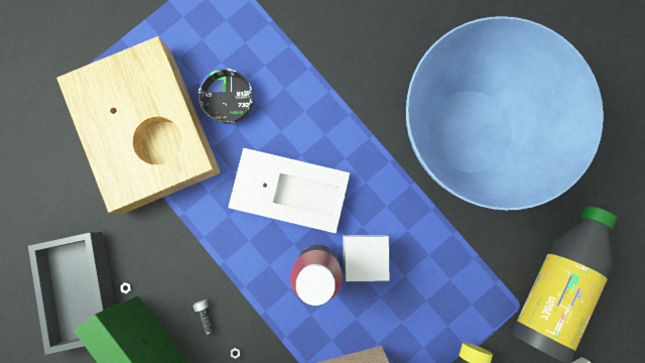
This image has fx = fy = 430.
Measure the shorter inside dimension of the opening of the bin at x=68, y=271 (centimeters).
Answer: 5.3 centimeters.
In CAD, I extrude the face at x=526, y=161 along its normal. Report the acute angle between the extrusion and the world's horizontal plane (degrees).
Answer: 31°.
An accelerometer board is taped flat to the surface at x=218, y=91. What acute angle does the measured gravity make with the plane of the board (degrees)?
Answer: 90°.
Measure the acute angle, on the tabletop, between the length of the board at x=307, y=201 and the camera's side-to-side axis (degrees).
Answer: 13°.
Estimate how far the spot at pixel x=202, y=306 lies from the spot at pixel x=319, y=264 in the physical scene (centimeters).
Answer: 17.9 centimeters.
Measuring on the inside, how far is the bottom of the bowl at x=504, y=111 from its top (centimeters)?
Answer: 9.1 centimeters.
